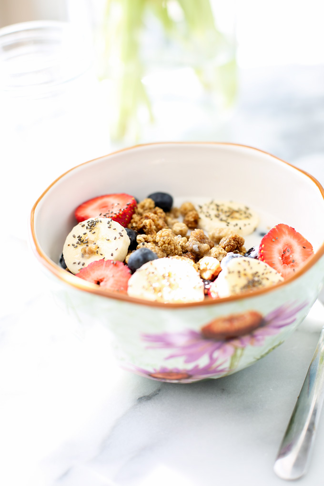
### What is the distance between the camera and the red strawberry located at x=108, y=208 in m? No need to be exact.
0.36 m.

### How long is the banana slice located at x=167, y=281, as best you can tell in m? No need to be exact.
0.03 m.

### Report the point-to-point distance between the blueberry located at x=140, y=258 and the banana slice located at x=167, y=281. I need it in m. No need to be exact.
0.02 m.

